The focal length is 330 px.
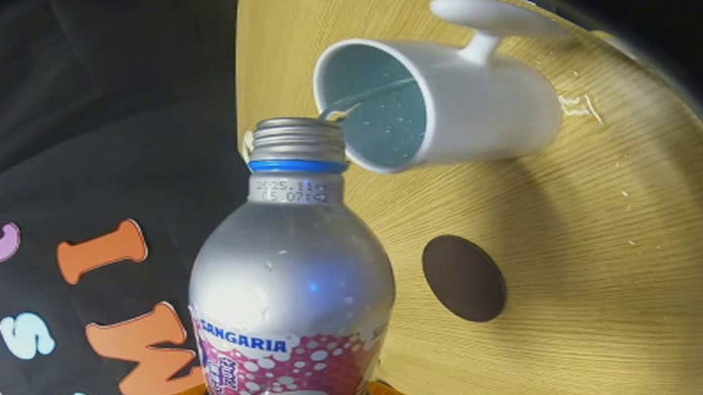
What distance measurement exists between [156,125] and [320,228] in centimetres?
84.4

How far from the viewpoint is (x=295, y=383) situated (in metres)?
0.075

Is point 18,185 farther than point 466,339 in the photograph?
Yes

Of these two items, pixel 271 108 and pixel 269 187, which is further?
pixel 271 108

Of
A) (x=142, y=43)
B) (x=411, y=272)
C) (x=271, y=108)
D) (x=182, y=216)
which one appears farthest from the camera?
(x=182, y=216)

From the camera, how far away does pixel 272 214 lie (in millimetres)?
85

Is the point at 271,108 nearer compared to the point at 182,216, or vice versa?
the point at 271,108

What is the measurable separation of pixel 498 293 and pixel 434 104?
18.1 centimetres

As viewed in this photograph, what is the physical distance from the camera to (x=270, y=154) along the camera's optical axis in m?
0.087

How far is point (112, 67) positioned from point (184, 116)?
0.843 feet

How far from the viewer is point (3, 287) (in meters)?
0.479

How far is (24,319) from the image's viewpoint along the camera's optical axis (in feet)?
1.611

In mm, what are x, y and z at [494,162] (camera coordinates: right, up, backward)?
(96, 31, -202)

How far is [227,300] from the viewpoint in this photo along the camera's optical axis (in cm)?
7.2

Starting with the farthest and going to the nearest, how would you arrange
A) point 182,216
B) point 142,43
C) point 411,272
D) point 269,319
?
1. point 182,216
2. point 142,43
3. point 411,272
4. point 269,319

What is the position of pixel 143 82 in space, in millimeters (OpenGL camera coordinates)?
(-481, 371, -657)

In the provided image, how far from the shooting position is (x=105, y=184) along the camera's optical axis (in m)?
0.665

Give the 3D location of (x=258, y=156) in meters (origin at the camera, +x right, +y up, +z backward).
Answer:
(-0.025, 0.014, -0.089)

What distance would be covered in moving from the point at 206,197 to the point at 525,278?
0.771m

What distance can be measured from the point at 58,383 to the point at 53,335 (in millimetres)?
189

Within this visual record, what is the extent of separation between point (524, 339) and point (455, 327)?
83 millimetres

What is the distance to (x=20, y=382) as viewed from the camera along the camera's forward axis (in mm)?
416

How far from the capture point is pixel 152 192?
72.6 cm
